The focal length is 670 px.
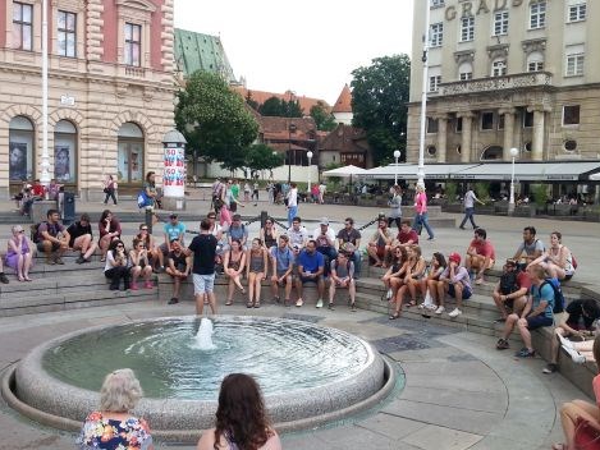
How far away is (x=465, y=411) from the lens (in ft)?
25.3

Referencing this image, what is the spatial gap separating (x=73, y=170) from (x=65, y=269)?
79.2 ft

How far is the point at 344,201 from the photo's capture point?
48.3 m

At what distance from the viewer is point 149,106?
3876 centimetres

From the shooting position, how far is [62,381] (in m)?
7.71

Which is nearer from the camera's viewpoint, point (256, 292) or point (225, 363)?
point (225, 363)

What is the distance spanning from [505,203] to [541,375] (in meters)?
32.6

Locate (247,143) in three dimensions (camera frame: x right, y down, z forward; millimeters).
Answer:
(-6030, -9356, 77736)

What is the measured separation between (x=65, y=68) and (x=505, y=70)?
3309 cm

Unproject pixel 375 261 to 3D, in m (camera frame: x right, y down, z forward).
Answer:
(1.74, 0.84, 15.47)

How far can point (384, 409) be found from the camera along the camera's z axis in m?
7.74

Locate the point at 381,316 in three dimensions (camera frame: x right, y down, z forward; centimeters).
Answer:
(160, 179, 1315)

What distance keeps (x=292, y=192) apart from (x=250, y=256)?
448 inches

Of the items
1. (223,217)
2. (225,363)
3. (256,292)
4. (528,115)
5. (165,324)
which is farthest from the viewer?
(528,115)

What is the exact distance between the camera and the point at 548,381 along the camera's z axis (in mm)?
8959

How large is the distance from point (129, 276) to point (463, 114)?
43.5 m

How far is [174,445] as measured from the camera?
6.64 metres

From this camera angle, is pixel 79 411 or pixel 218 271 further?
pixel 218 271

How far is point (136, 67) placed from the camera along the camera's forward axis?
37.9m

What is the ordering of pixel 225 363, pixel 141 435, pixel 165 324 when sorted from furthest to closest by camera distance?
pixel 165 324 > pixel 225 363 > pixel 141 435

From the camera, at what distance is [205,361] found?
909cm

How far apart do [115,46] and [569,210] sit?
86.8 ft

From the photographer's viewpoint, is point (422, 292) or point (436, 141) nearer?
point (422, 292)
